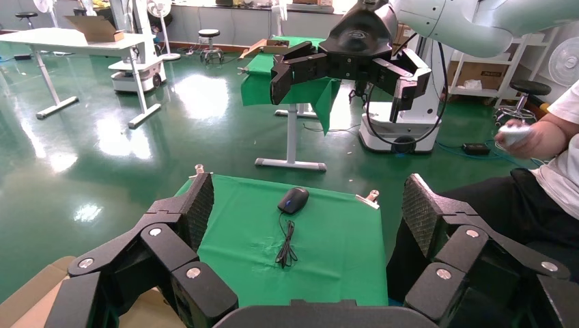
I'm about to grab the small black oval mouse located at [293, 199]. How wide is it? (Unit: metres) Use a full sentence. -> The estimated width of the small black oval mouse located at [293, 199] is 0.061 m.
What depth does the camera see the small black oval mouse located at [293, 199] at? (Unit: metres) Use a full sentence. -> The small black oval mouse located at [293, 199] has a depth from the camera of 0.822 m.
